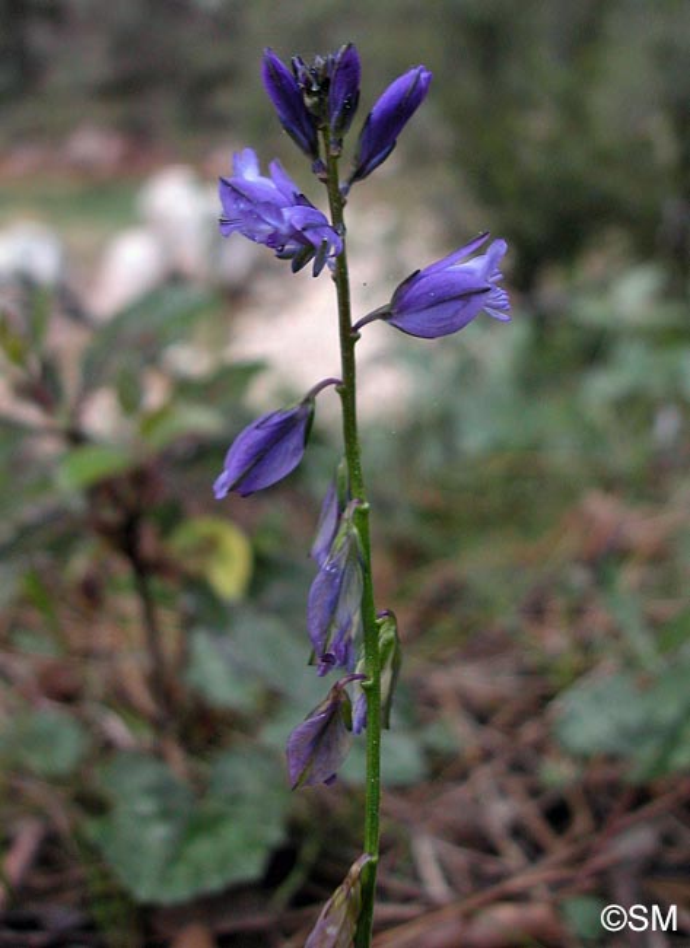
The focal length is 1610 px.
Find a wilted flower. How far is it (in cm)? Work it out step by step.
Pixel: (337, 600)
Edge pixels: (324, 674), (352, 500)
Size in pixels = √((352 − 324)² + (674 − 500)²) = 176 px
Actual size ≈ 1.3 cm
Depth = focal length × actual size ÷ size in pixels = 1610 × 1.3 ÷ 176 = 11.9 cm
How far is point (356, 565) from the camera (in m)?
0.121
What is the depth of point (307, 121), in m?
0.119
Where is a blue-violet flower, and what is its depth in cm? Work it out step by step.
Pixel: (448, 293)
Edge pixels: (355, 330), (499, 270)
Size in pixels = √((499 − 355)² + (330 − 270)²) = 156 px
Actual size ≈ 1.2 cm
Depth = focal length × actual size ÷ size in pixels = 1610 × 1.2 ÷ 156 = 12.4 cm
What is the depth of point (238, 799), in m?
0.179
